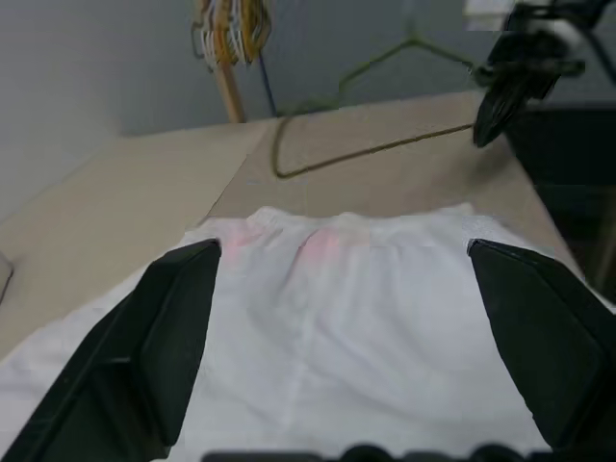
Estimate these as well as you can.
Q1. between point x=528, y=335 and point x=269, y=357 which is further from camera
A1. point x=269, y=357

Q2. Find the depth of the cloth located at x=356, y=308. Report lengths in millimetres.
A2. roughly 304 millimetres

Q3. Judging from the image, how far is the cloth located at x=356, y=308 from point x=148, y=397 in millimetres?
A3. roughly 252 millimetres

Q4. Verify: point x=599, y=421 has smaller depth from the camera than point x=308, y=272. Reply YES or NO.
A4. YES

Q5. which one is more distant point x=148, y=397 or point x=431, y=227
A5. point x=431, y=227

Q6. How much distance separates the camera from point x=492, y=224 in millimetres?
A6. roughly 340 millimetres

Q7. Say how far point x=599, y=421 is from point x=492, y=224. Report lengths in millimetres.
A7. roughly 304 millimetres

